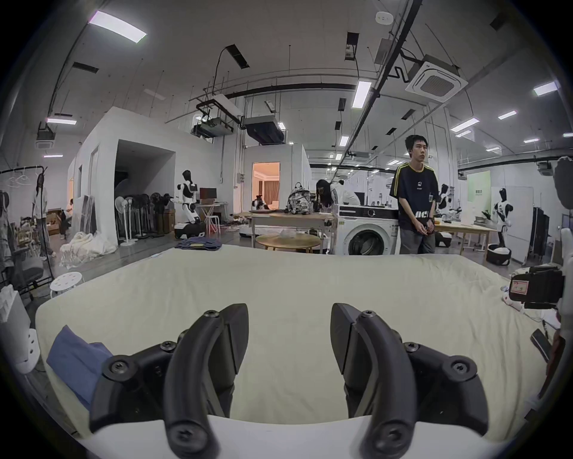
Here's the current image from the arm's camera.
The camera sees the point at x=248, y=152 at a depth of 6.38 m.
The depth of the point at x=288, y=183 minus the depth of the point at x=165, y=144 comes out to 2.78 m.
Between the point at x=281, y=378 and the point at x=373, y=116, the one closer to the camera is the point at x=281, y=378.
The picture puts the point at x=173, y=163 at a depth of 3.97 m.
In this image, the depth of the point at x=259, y=163 is roughly 6.42 m.
In the real scene, the point at x=288, y=183 and the point at x=281, y=378 are separated by 6.41 m, point to point.
From the point at x=259, y=163 to the point at x=165, y=144 it is 3.68 m.
The point at x=248, y=152 and the point at x=373, y=116 sit about 6.05 m from each other.
